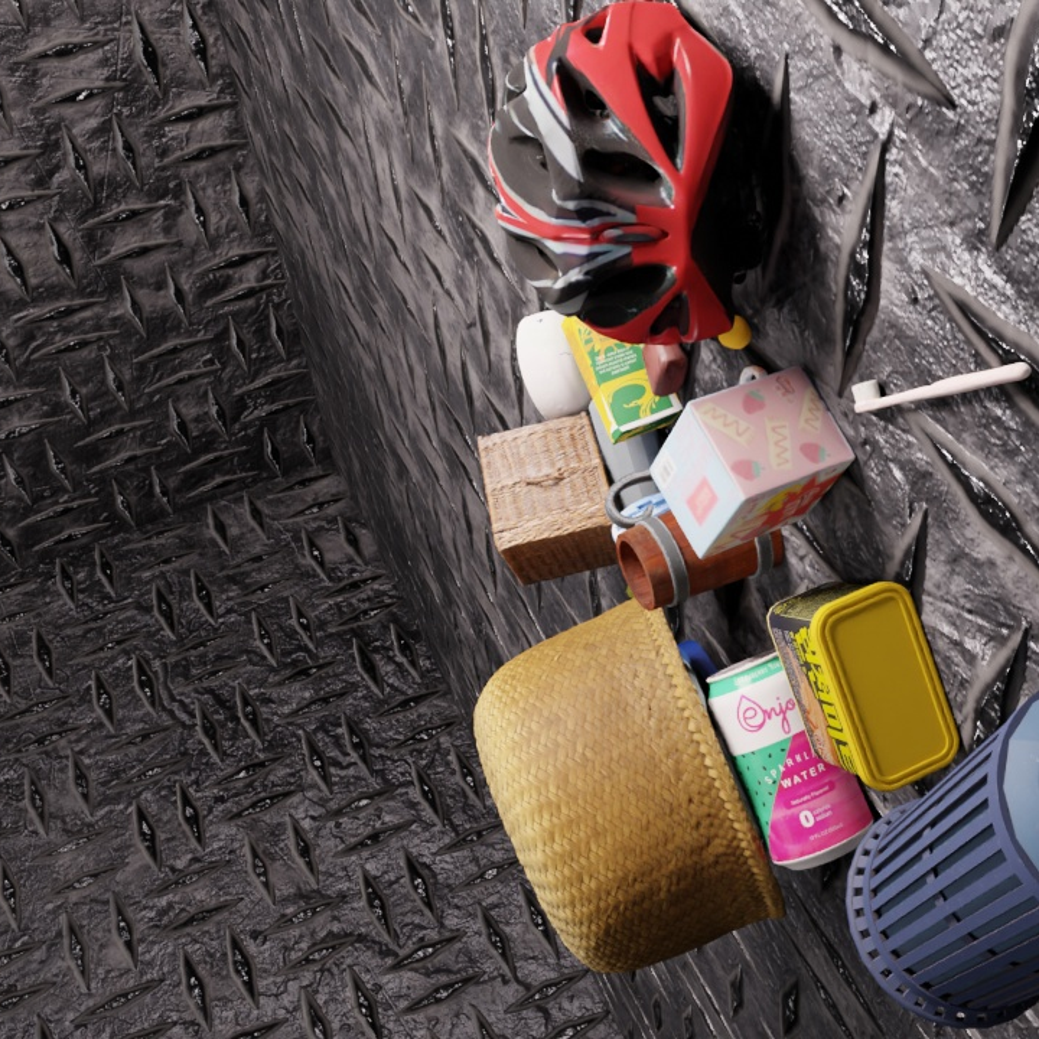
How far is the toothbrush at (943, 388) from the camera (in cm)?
73.9
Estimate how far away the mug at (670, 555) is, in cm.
105.1
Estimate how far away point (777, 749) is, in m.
1.025
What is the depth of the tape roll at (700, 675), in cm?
133.8
